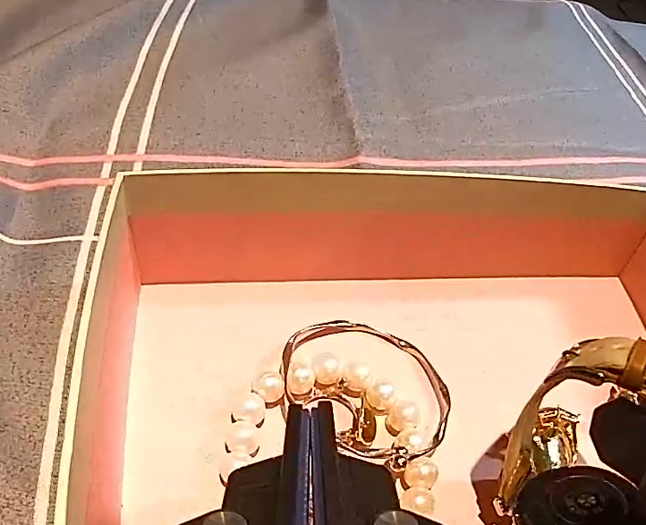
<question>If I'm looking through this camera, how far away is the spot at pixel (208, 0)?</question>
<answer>0.31 m, roughly.</answer>
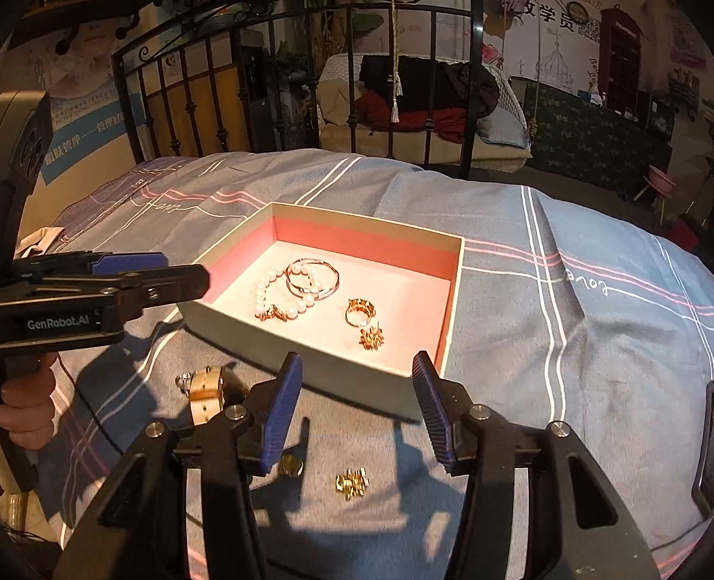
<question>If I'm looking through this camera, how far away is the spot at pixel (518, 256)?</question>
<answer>0.28 m, roughly.</answer>
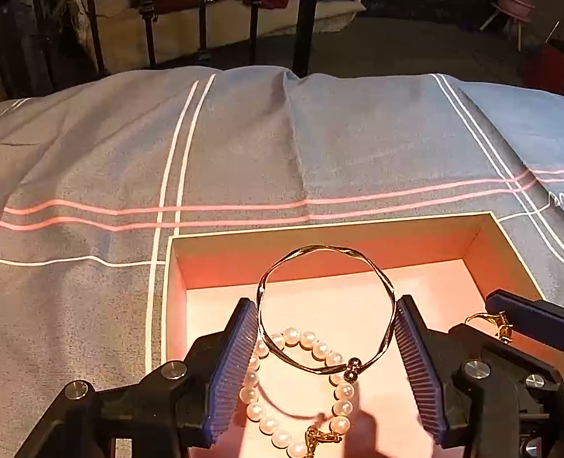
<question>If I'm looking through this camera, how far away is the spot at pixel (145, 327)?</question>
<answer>0.18 m, roughly.</answer>
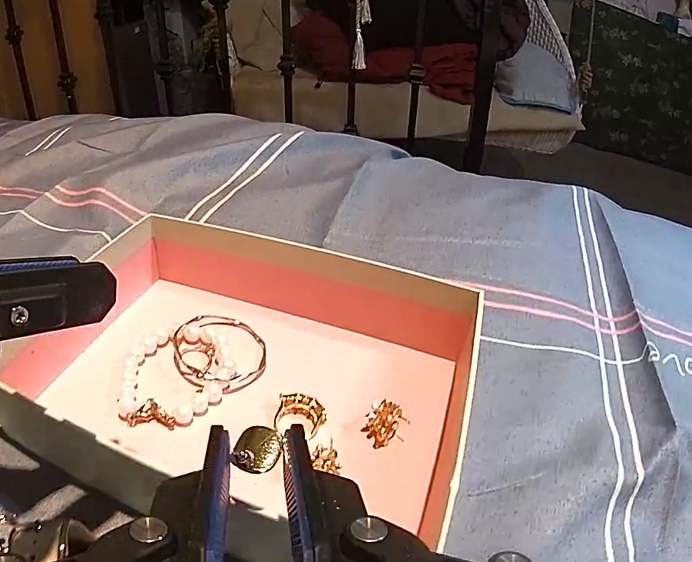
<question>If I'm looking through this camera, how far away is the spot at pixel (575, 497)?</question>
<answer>0.18 m, roughly.</answer>
